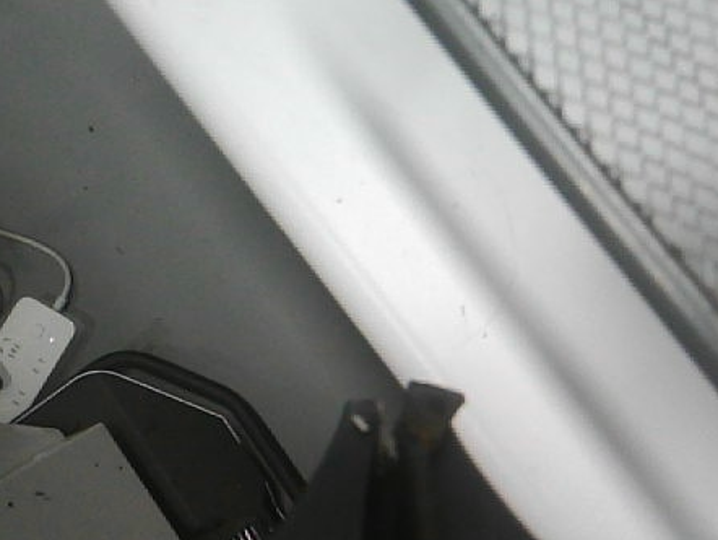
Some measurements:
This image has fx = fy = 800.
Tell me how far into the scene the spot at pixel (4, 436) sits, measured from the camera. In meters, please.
0.752 m, roughly.
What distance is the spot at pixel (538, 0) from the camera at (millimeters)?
That's 197 mm.
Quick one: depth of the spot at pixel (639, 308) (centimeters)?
Roughly 18.2 cm from the viewpoint.
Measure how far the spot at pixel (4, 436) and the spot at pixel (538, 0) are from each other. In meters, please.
~0.701 m
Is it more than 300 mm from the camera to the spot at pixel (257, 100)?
Nope
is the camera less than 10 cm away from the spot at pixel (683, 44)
Nope
